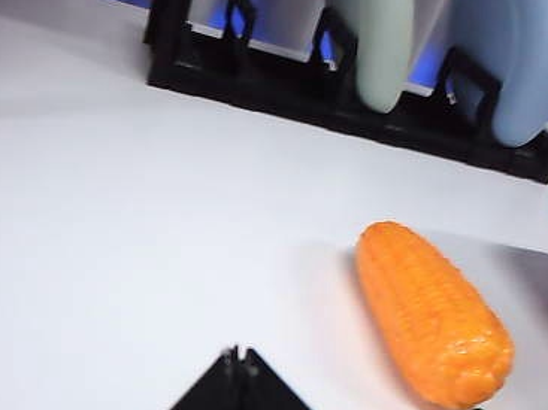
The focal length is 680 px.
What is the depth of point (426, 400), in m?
0.33
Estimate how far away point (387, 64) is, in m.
0.56
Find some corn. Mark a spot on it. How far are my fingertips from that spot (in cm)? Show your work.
Where the fingertips would meet: at (239, 371), depth ≈ 13.3 cm
Corn: at (432, 313), depth ≈ 31.3 cm
Forward = object depth - fingertip depth = 31.3 - 13.3 = 18.0 cm
Right of the fingertips ≈ 8.9 cm
Down from the fingertips ≈ 1.0 cm
Distance = √(forward² + right² + down²) = √(18.0² + 8.9² + 1.0²) = 20.1 cm
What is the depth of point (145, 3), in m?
0.74
